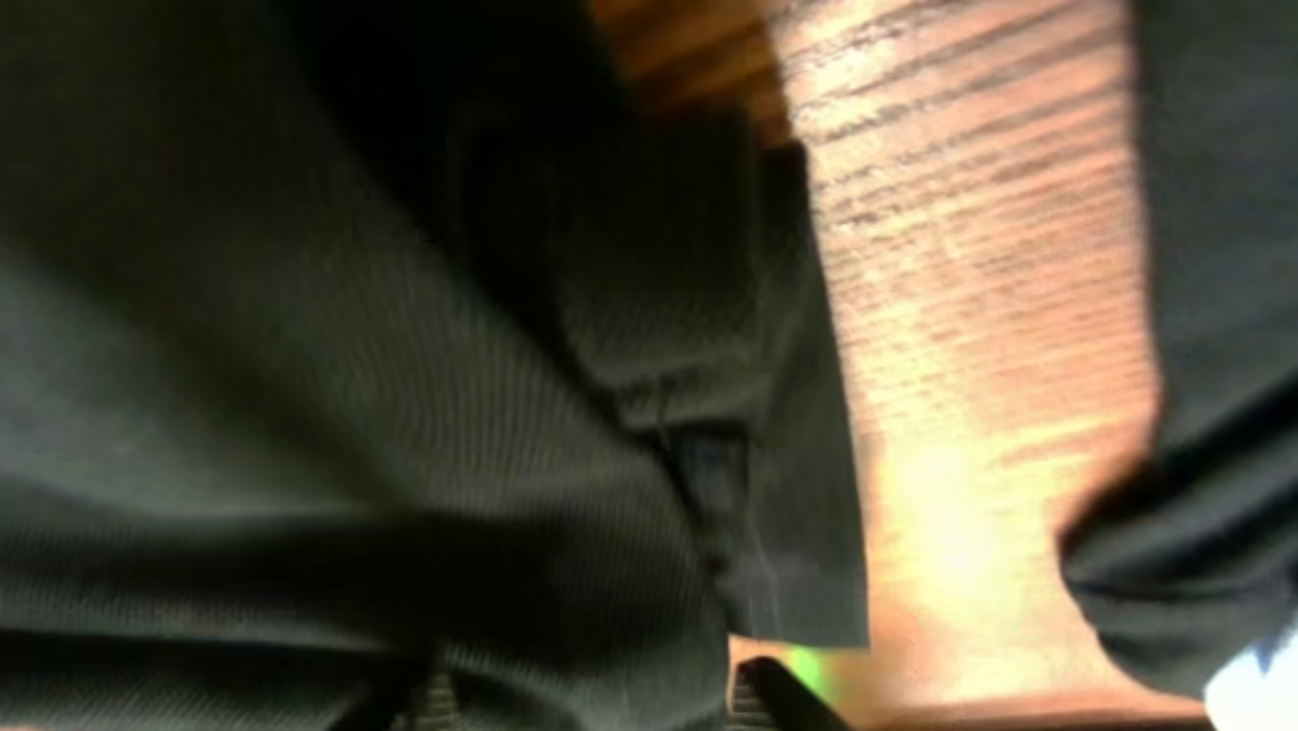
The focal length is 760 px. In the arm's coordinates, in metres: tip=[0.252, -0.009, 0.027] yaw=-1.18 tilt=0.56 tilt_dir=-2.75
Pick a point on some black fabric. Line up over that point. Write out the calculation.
Black fabric: pixel (1194, 550)
Going straight down, the gripper lands at: (587, 596)
Gap right in the image: about 0.094 m
Gap up in the image: about -0.011 m (measured parallel to the ground, though from here the point appears above the landing spot)
Image right, in the arm's axes = (cos(yaw), sin(yaw)) = (cos(-1.18), sin(-1.18)) = (0.381, -0.925)
Image up, in the arm's axes = (-sin(yaw), cos(yaw)) = (0.925, 0.381)
Move = gap right * image right + gap up * image up = 0.094 * (0.381, -0.925) + (-0.011) * (0.925, 0.381) = (0.026, -0.091) m
New position = tip + move = (0.252, -0.009) + (0.026, -0.091) = (0.278, -0.100) m
Distance to move = sqrt(0.026^2 + (-0.091)^2) = 0.095 m
Lined up before the move (within 0.02 m)? 0.095 >= 0.02, so no
